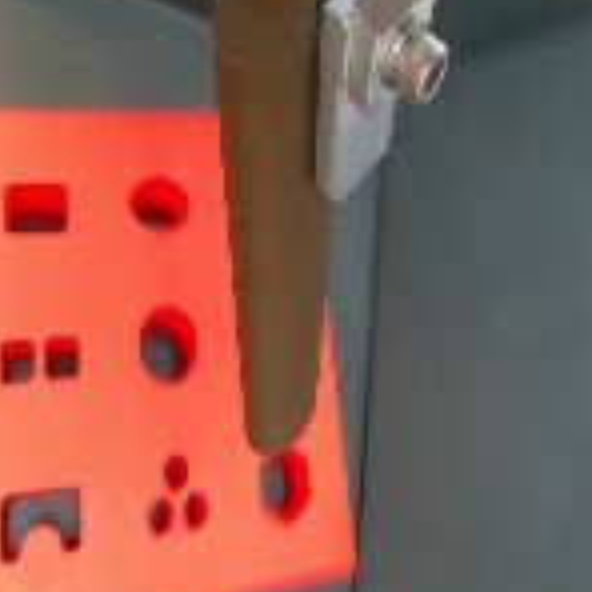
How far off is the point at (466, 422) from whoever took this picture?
43 cm.
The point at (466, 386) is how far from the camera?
44 cm.
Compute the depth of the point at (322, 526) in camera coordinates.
39 cm.
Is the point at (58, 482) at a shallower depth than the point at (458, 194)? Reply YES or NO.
YES.
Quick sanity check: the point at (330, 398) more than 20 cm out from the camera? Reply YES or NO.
YES.
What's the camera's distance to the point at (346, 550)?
40 cm.
